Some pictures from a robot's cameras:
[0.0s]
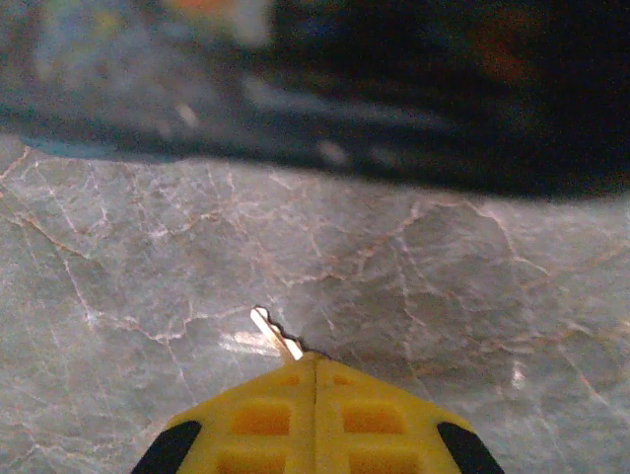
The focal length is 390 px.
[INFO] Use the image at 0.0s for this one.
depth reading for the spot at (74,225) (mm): 114
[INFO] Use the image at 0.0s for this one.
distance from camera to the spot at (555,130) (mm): 79
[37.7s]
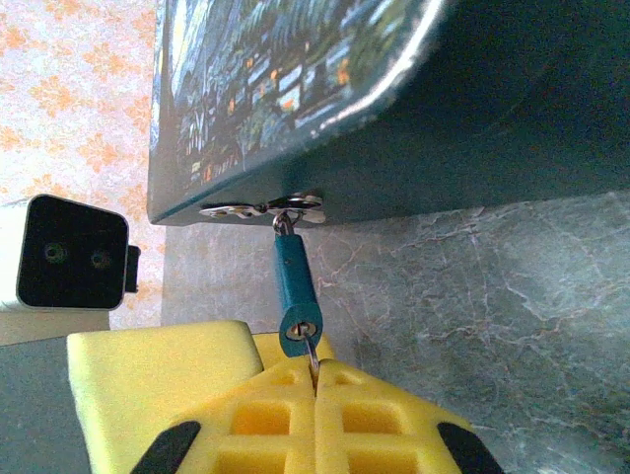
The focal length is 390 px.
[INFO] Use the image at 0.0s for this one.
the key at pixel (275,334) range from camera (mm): 106
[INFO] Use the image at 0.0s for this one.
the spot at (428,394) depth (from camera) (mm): 98
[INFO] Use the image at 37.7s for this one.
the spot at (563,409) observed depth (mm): 88
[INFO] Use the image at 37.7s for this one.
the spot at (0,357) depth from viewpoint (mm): 93
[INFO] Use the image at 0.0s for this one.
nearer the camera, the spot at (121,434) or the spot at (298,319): spot at (298,319)
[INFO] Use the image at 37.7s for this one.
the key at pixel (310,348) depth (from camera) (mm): 94
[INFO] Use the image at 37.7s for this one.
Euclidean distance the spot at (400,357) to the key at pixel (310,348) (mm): 54
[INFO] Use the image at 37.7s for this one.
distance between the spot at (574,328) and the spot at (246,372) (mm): 76
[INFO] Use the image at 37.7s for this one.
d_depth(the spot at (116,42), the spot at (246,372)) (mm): 511
